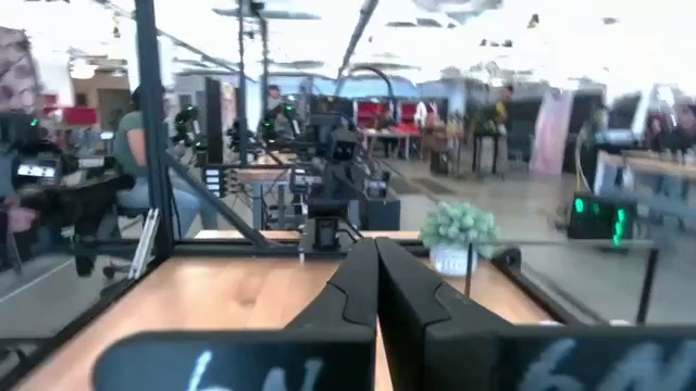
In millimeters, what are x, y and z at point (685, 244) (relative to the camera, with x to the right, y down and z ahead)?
(3031, 449, 3100)

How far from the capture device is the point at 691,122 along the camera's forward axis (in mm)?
3135

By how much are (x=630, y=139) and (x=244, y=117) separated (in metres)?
3.675

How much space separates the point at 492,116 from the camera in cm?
508.1

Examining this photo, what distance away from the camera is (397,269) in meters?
0.085

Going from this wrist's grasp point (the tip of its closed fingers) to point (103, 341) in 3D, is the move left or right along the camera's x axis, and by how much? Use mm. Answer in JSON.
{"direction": "left", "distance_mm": 346}

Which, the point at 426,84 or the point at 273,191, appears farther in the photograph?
the point at 426,84

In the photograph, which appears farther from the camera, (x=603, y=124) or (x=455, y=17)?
(x=455, y=17)

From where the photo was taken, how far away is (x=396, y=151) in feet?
17.320

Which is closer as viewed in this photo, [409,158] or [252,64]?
[252,64]

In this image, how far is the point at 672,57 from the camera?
3.636 m

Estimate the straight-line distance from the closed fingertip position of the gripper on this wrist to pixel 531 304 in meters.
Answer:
0.605

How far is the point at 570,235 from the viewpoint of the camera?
3.452 meters

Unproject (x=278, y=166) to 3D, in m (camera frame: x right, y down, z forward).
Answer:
(-0.399, -0.169, 2.132)

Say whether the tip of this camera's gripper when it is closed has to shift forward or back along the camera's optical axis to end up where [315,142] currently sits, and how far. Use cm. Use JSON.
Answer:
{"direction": "forward", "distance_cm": 58.8}

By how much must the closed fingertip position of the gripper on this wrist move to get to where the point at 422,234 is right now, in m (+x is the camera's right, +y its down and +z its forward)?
(0.145, 0.061, 0.600)

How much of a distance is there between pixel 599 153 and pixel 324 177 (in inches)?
154.41

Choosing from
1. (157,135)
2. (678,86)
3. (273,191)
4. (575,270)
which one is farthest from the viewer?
(678,86)

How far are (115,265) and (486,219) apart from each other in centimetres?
75.4

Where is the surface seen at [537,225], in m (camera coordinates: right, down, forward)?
(2.091, 0.334, 3.795)

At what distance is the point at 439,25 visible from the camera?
485.0 cm

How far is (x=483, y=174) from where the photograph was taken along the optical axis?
17.560 ft

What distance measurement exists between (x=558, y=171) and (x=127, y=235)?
535.2 centimetres

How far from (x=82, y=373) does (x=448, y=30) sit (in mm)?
5390

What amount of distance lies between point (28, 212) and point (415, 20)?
16.403ft

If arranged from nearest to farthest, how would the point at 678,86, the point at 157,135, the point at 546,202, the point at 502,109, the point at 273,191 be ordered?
the point at 157,135
the point at 273,191
the point at 678,86
the point at 546,202
the point at 502,109

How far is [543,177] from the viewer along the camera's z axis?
5.021m
